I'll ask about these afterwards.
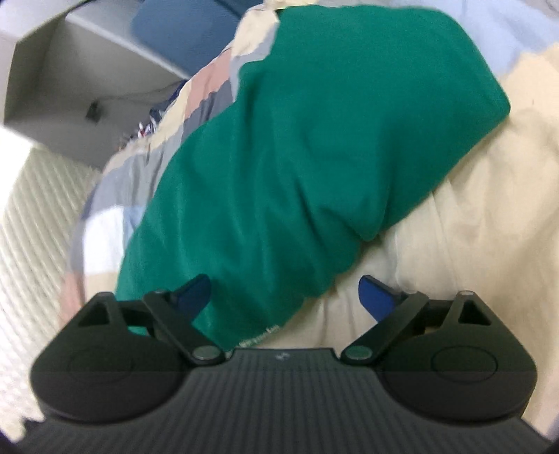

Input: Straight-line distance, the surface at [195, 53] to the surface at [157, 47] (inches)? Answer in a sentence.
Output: The distance from the surface at [195, 53] to the surface at [157, 47] is 7.8 inches.
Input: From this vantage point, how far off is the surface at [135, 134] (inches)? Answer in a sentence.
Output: The surface at [135, 134] sits 48.1 inches from the camera.
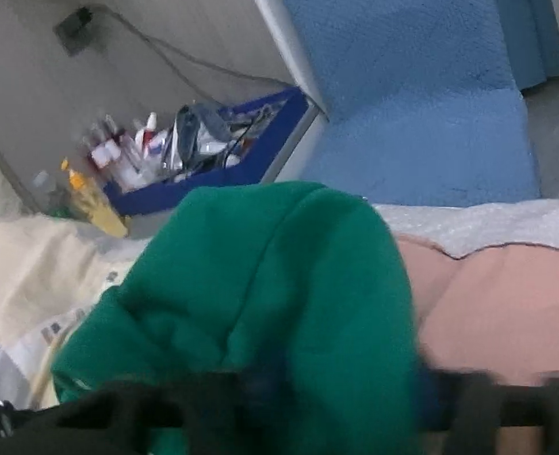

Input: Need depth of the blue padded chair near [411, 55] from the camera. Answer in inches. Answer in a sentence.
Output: From the viewpoint of this photo, the blue padded chair near [411, 55] is 30.0 inches away.
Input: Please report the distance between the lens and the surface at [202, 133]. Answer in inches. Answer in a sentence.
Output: The surface at [202, 133] sits 33.3 inches from the camera.
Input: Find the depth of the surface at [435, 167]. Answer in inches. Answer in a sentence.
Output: From the viewpoint of this photo, the surface at [435, 167] is 23.8 inches away.
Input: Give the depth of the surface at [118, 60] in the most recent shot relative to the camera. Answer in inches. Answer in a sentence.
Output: The camera sees the surface at [118, 60] in the most recent shot at a depth of 37.7 inches.
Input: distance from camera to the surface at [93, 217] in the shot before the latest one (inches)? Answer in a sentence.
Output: The distance from the camera to the surface at [93, 217] in the shot before the latest one is 23.0 inches.
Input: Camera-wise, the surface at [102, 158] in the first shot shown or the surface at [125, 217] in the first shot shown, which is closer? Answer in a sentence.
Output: Of the surface at [102, 158] in the first shot shown and the surface at [125, 217] in the first shot shown, nearest the camera position is the surface at [125, 217] in the first shot shown.
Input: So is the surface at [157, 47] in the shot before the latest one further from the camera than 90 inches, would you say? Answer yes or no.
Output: No
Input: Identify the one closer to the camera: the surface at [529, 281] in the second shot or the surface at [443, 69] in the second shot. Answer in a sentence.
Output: Comparing the surface at [529, 281] in the second shot and the surface at [443, 69] in the second shot, the smaller distance from the camera belongs to the surface at [529, 281] in the second shot.
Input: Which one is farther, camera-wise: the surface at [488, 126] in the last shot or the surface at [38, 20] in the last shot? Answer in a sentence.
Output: Of the surface at [488, 126] in the last shot and the surface at [38, 20] in the last shot, the camera is farther from the surface at [38, 20] in the last shot.
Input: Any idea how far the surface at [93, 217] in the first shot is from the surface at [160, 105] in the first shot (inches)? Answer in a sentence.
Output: The distance of the surface at [93, 217] in the first shot from the surface at [160, 105] in the first shot is about 32.1 inches.
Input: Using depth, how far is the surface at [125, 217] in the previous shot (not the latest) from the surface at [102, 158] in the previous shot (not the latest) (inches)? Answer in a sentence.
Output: The surface at [102, 158] in the previous shot (not the latest) lies at a distance from the surface at [125, 217] in the previous shot (not the latest) of about 30.2 inches.
